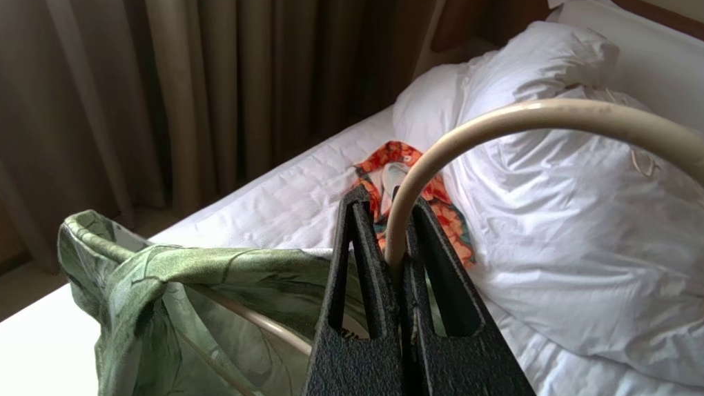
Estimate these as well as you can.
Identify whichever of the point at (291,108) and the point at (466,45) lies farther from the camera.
point at (291,108)
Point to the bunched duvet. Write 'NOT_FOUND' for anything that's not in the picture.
(597,230)
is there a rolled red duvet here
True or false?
False.
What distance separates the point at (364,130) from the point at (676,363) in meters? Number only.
0.98
